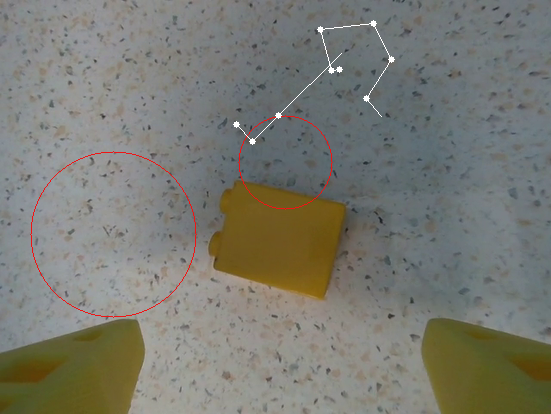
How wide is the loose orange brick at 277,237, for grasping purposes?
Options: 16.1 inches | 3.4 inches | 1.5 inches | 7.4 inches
1.5 inches
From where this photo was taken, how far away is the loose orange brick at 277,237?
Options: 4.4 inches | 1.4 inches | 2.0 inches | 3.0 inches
4.4 inches
